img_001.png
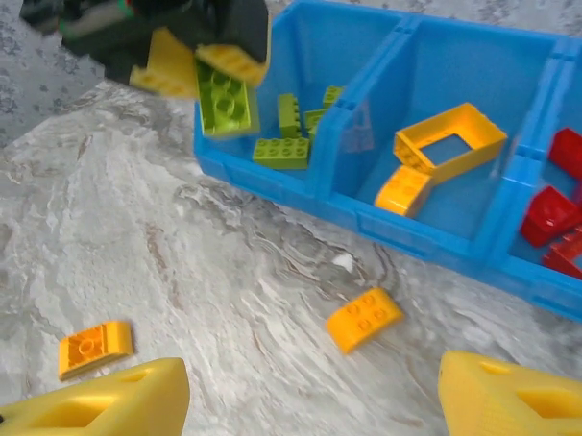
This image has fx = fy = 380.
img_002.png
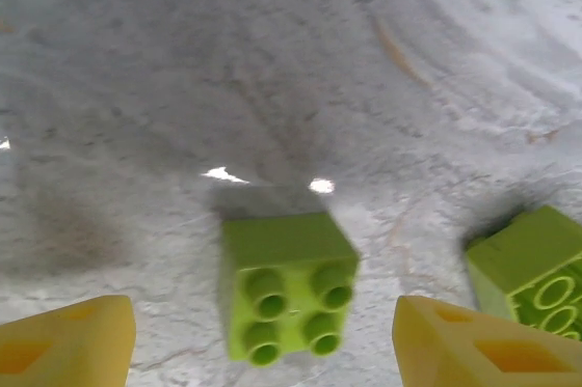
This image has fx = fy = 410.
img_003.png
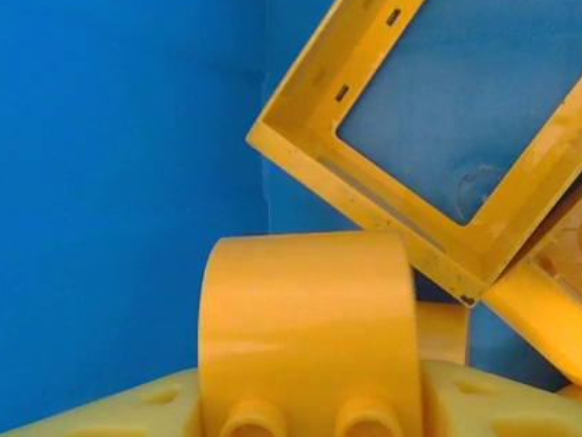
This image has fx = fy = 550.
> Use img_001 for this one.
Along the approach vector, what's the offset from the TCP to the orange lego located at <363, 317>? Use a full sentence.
The along-axis distance from the fingertips to the orange lego located at <363, 317> works out to 18.3 centimeters.
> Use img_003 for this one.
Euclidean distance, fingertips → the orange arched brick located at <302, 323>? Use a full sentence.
The straight-line distance between the gripper tips and the orange arched brick located at <302, 323> is 2.4 centimeters.
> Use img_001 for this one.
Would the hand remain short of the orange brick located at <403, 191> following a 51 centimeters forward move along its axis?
no
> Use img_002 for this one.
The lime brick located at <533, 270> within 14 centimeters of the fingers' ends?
yes
